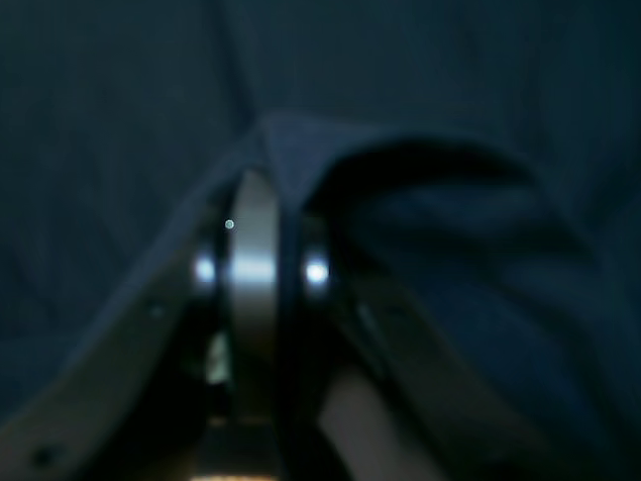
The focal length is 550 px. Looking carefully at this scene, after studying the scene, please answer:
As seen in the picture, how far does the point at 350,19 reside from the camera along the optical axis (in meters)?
0.274

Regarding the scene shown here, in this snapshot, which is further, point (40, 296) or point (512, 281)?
point (40, 296)

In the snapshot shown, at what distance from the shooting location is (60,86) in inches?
12.88

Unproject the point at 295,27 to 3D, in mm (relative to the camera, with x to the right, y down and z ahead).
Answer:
(-14, -107, 282)

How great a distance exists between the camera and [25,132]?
0.327 metres

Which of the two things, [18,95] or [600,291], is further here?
[18,95]

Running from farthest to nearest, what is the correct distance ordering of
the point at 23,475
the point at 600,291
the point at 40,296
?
1. the point at 40,296
2. the point at 600,291
3. the point at 23,475

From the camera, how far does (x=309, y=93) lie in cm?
26.9

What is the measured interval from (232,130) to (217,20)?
6.3 cm

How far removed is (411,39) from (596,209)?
0.111 meters

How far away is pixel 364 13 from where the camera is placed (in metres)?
0.272

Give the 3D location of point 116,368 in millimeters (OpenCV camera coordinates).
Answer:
(-26, 16, 68)

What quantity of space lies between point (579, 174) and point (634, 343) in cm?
6.1

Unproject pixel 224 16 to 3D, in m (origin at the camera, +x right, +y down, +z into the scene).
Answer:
(-0.052, -0.118, 0.293)

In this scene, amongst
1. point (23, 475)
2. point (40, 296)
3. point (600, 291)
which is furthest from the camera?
point (40, 296)

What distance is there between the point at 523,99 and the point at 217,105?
147 millimetres

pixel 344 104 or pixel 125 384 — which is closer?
pixel 125 384

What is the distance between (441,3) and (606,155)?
0.105m

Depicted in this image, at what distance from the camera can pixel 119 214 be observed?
287 mm

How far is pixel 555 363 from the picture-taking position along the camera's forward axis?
19.6 centimetres

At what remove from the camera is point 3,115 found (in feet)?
1.104

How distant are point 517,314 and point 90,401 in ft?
0.559

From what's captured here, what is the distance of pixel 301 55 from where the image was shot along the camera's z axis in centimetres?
27.8
